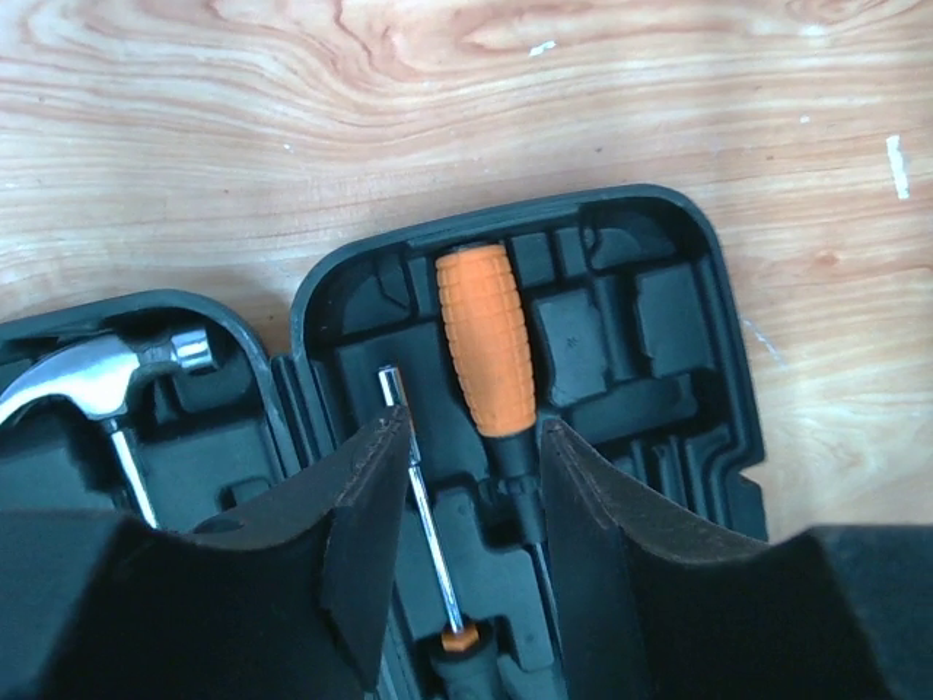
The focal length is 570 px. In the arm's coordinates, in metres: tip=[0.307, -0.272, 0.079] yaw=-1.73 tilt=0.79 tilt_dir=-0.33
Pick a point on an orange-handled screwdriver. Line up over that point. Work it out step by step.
Orange-handled screwdriver: at (486, 343)
Spot straight below the gripper: (450, 394)
Error right in the image: about 0.009 m
Error up in the image: about 0.020 m
Image right, in the arm's axes = (cos(yaw), sin(yaw)) = (cos(-1.73), sin(-1.73)) = (-0.159, -0.987)
Image up, in the arm's axes = (-sin(yaw), cos(yaw)) = (0.987, -0.159)
Move = error right * image right + error up * image up = 0.009 * (-0.159, -0.987) + 0.020 * (0.987, -0.159) = (0.018, -0.012) m
Target = tip + move = (0.307, -0.272) + (0.018, -0.012) = (0.325, -0.284) m
Length of the move = sqrt(0.018^2 + (-0.012)^2) = 0.022 m
Lined up before the move (within 0.02 m)? 0.022 >= 0.02, so no
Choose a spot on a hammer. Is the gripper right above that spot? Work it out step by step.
Hammer: at (102, 381)
Spot straight below the gripper: (450, 394)
Error right in the image: about -0.108 m
Error up in the image: about 0.007 m
Image right, in the arm's axes = (cos(yaw), sin(yaw)) = (cos(-1.73), sin(-1.73)) = (-0.159, -0.987)
Image up, in the arm's axes = (-sin(yaw), cos(yaw)) = (0.987, -0.159)
Move = error right * image right + error up * image up = -0.108 * (-0.159, -0.987) + 0.007 * (0.987, -0.159) = (0.024, 0.105) m
Target = tip + move = (0.307, -0.272) + (0.024, 0.105) = (0.331, -0.167) m
Length of the move = sqrt(0.024^2 + 0.105^2) = 0.108 m
Lined up (within 0.02 m)? 0.108 >= 0.02, so no
